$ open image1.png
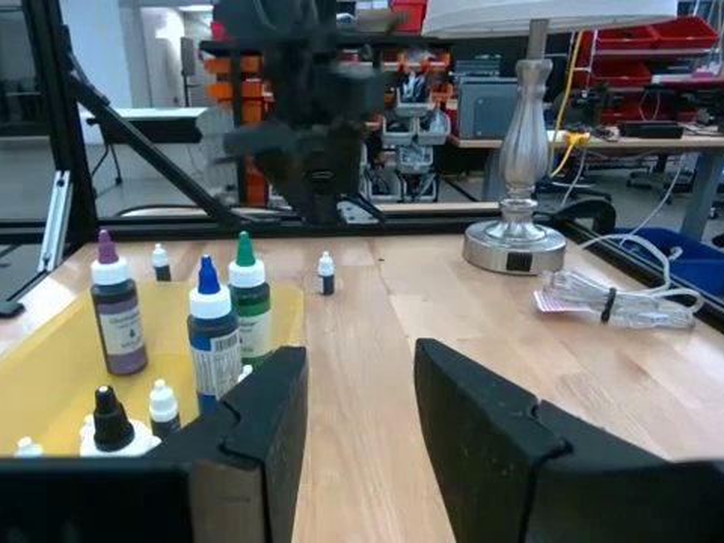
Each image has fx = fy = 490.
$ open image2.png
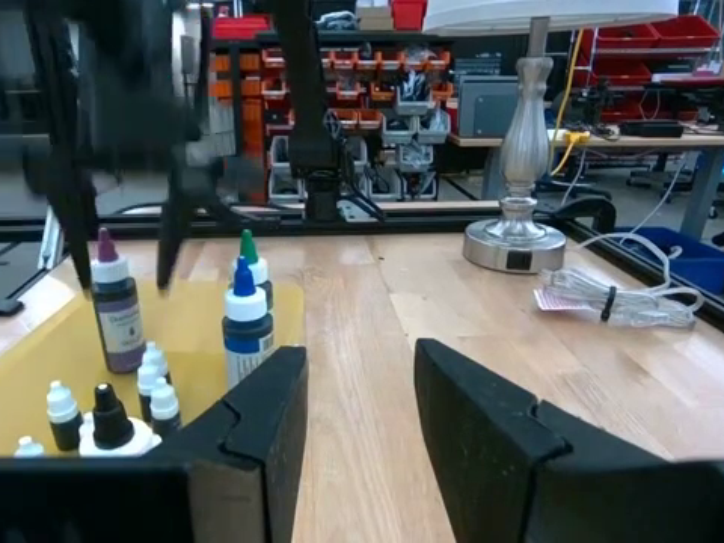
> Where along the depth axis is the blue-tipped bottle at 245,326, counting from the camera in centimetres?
27.8 cm, roughly.
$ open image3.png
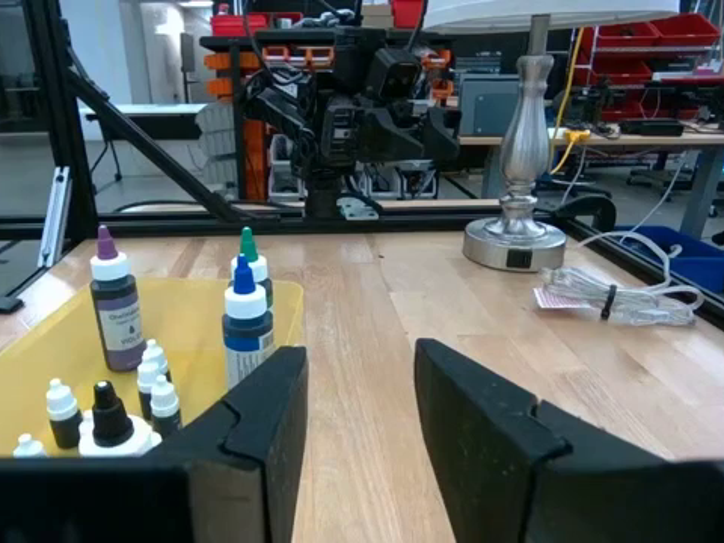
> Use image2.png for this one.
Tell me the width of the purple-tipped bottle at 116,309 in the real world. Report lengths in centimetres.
Roughly 3.2 cm.
